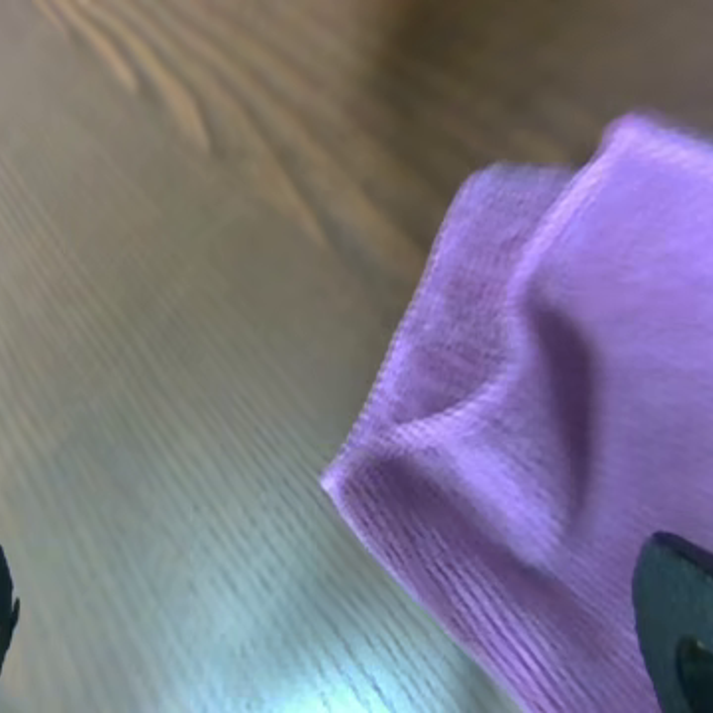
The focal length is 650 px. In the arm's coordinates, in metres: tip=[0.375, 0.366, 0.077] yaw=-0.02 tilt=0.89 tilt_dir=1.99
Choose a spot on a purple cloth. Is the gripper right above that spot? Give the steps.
Purple cloth: at (666, 369)
Spot straight below the gripper: (434, 590)
Offset right in the image ≈ 0.055 m
Offset up in the image ≈ 0.046 m
Image right, in the arm's axes = (cos(yaw), sin(yaw)) = (cos(-0.02), sin(-0.02)) = (1.000, -0.020)
Image up, in the arm's axes = (-sin(yaw), cos(yaw)) = (0.020, 1.000)
Move = offset right · image right + offset up · image up = 0.055 · (1.000, -0.020) + 0.046 · (0.020, 1.000) = (0.056, 0.045) m
New position = tip + move = (0.375, 0.366) + (0.056, 0.045) = (0.431, 0.411) m
Distance to move = √(0.056² + 0.045²) = 0.072 m
Lined up (within 0.02 m)? 0.072 ≥ 0.02, so no
